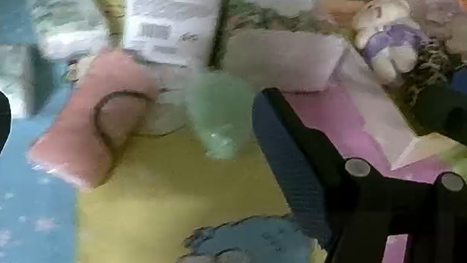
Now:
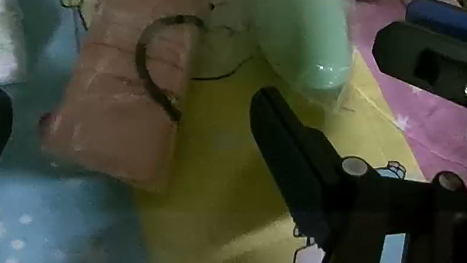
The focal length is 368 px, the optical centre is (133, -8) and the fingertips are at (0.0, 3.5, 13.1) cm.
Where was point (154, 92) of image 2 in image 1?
[100, 133]
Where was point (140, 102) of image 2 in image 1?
[89, 137]
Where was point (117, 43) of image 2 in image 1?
[84, 103]
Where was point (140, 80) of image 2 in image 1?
[93, 126]
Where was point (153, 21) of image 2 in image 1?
[111, 93]
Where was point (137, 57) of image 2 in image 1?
[94, 112]
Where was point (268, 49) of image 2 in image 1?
[193, 122]
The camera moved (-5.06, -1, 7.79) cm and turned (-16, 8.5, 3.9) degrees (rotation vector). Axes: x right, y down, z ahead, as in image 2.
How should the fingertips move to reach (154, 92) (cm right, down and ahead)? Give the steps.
Match in image 1: (100, 133)
Lens distortion: small
Without the rotation = (100, 133) rotated by (16, -8.5, -3.9) degrees = (53, 29)
Shift in x = 53 - 154 = -101 px
Pixels from centre = 53 - 133 = -80 px
Depth = (focal length * move right - pixels from centre * move ahead) / shift = (368 * (-5.06) - (-80) * 7.79) / (-101) = (-1862.08 - (-623.2)) / (-101) = -1238.88 / (-101) = 12.3 cm
Right of the camera = (x - centre x) * depth / focal length = (154 - 133) * 12.3 / 368 = 0.7 cm
Down from the camera = (y - centre y) * depth / focal length = (92 - (-8)) * 12.3 / 368 = 3.3 cm
From the fingertips = (right, down, depth) - fingertips = (0.7, 3.3, 12.3) - (0.0, 3.5, 13.1) = (0.7, -0.2, -0.8) cm
Would closing now pinch that exact spot? yes
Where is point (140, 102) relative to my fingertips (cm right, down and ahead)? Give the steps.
Match in image 1: (89, 137)
Lens distortion: small
Without the rotation = (89, 137) rotated by (16, -8.5, -3.9) degrees = (43, 34)
Shift in x = 43 - 140 = -97 px
Pixels from centre = 43 - 133 = -90 px
Depth = (focal length * move right - pixels from centre * move ahead) / shift = (368 * (-5.06) - (-90) * 7.79) / (-97) = (-1862.08 - (-701.1)) / (-97) = -1160.98 / (-97) = 12.0 cm
Right of the camera = (x - centre x) * depth / focal length = (140 - 133) * 12.0 / 368 = 0.2 cm
Down from the camera = (y - centre y) * depth / focal length = (102 - (-8)) * 12.0 / 368 = 3.6 cm
From the fingertips = (right, down, depth) - fingertips = (0.2, 3.6, 12.0) - (0.0, 3.5, 13.1) = (0.2, 0.1, -1.1) cm
Would closing now pinch that exact spot? yes
